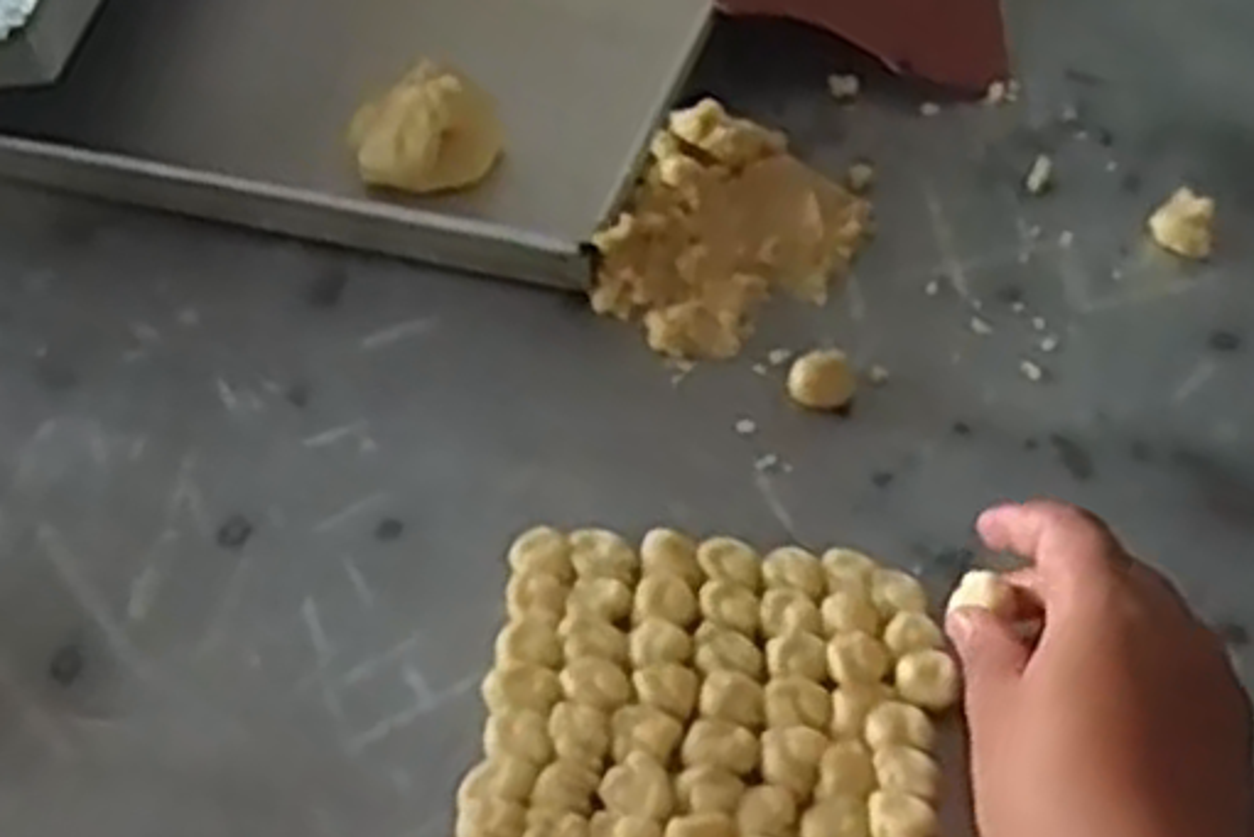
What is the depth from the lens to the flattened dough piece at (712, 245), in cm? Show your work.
Edges: (784, 137), (656, 352)
Actual size parallel to the image plane: about 10.0 cm
Size in pixels = sqrt((784 - 656)^2 + (352 - 137)^2) = 250 px
Focal length: about 1580 px
Distance from the camera = focal length * actual size / size in pixels = 1580 * 10.0 / 250 = 63.2 cm
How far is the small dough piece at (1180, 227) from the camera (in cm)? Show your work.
Edges: (1182, 186), (1182, 257)
Actual size parallel to the image plane: about 2.9 cm
Size in pixels = 257 - 186 = 71 px
Distance from the camera = focal length * actual size / size in pixels = 1580 * 2.9 / 71 = 64.5 cm
